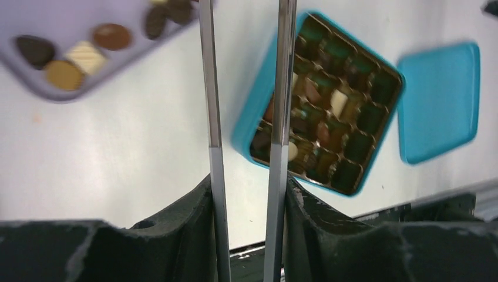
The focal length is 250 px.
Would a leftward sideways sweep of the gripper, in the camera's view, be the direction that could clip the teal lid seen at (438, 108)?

no

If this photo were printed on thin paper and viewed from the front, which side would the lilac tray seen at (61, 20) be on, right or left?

left

